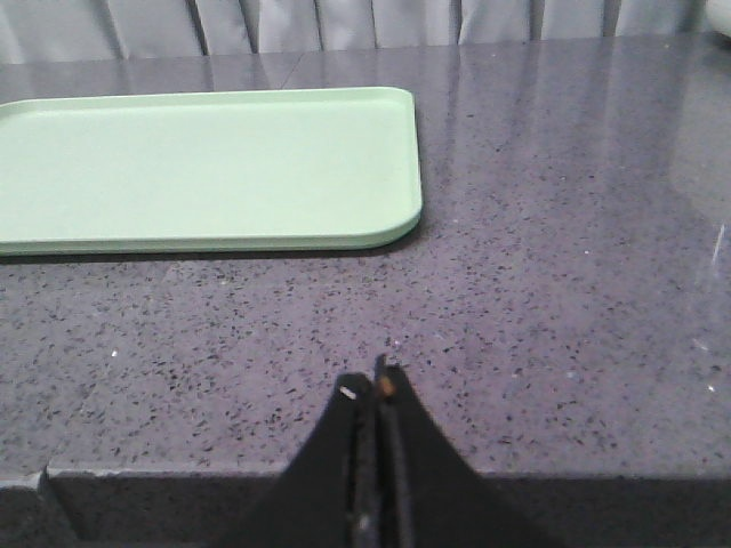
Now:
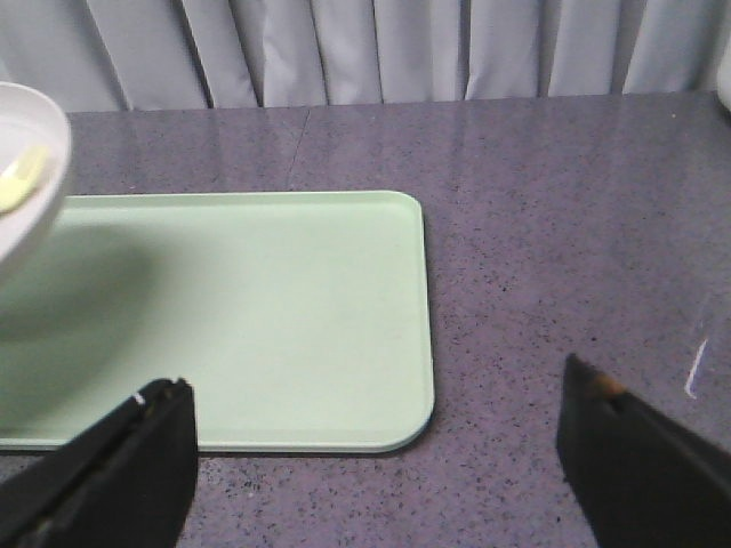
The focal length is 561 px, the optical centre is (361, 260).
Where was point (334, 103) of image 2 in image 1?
[327, 49]
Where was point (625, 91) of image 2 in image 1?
[618, 34]
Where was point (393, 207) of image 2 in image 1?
[384, 104]
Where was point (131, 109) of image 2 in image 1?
[127, 57]
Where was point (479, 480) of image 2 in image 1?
[469, 268]
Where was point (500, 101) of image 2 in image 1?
[494, 43]
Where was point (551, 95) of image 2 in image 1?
[544, 38]
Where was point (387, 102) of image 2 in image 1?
[381, 47]
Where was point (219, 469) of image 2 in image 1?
[191, 268]
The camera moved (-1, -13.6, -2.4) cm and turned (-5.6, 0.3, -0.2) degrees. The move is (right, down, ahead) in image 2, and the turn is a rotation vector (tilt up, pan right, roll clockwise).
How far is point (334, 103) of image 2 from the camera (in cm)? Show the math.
Match in image 1: (327, 49)
Lens distortion: small
With the camera's turn undone = (327, 49) rotated by (5.6, -0.3, 0.2) degrees = (323, -16)
Shift in y = -16 − 103 = -119 px
Pixels from centre = -16 − 260 = -276 px
Depth = (focal length × move down − pixels from centre × move ahead) ÷ shift = (561 × (-13.6) − (-276) × (-2.4)) ÷ (-119) = (-7629.6 − 662.4) ÷ (-119) = -8292 ÷ (-119) = 69.7 cm
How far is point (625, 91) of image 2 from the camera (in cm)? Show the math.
Match in image 1: (618, 34)
Lens distortion: small
With the camera's turn undone = (618, 34) rotated by (5.6, -0.3, 0.2) degrees = (627, -31)
Shift in y = -31 − 91 = -122 px
Pixels from centre = -31 − 260 = -291 px
Depth = (focal length × move down − pixels from centre × move ahead) ÷ shift = (561 × (-13.6) − (-291) × (-2.4)) ÷ (-122) = (-7629.6 − 698.4) ÷ (-122) = -8328 ÷ (-122) = 68.3 cm
